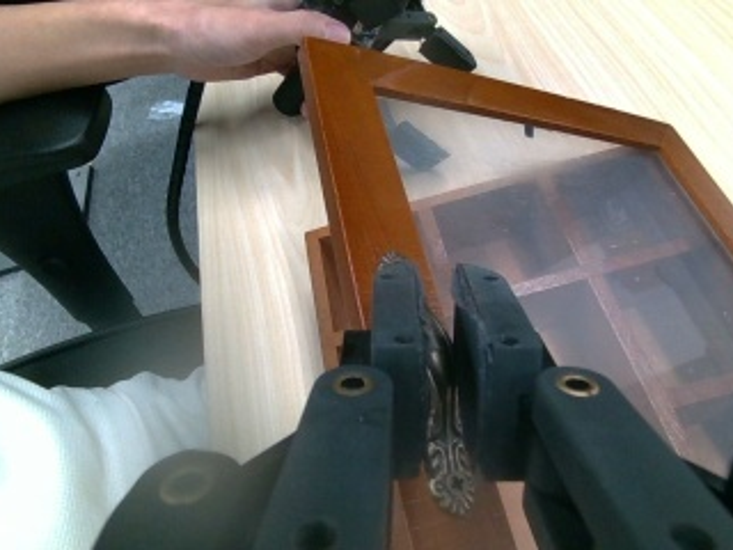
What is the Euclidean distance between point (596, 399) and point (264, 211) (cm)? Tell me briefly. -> About 30.9 centimeters apart.
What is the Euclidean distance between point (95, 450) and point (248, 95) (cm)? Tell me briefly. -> About 29.0 centimeters apart.
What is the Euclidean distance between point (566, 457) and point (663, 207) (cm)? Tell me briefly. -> About 22.4 centimeters apart.
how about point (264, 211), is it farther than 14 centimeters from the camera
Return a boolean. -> true
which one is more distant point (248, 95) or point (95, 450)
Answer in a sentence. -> I think point (248, 95).
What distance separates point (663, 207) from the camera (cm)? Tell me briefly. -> Maybe 24.0 centimeters.
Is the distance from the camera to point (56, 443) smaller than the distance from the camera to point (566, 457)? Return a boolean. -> false
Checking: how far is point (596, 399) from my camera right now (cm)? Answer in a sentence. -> The camera is 6.5 centimeters from point (596, 399).
